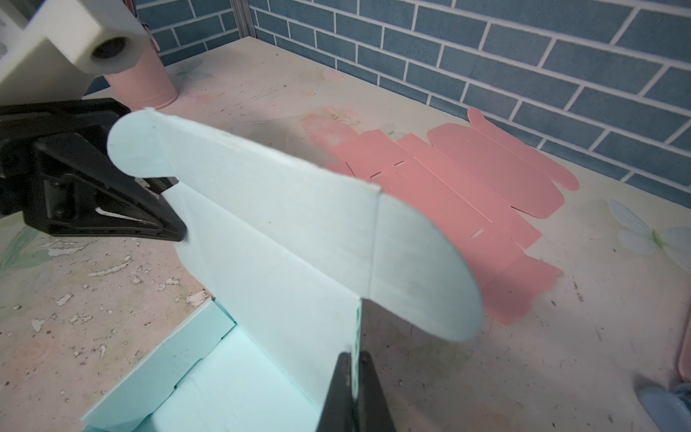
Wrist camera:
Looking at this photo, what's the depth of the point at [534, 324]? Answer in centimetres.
24.2
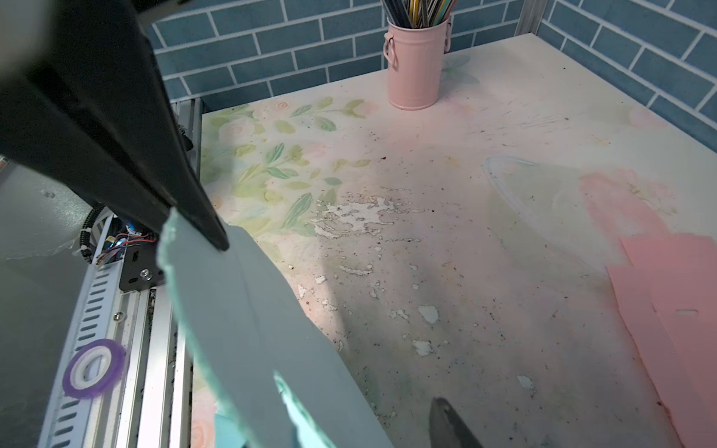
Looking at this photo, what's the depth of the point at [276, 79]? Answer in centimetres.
62.6
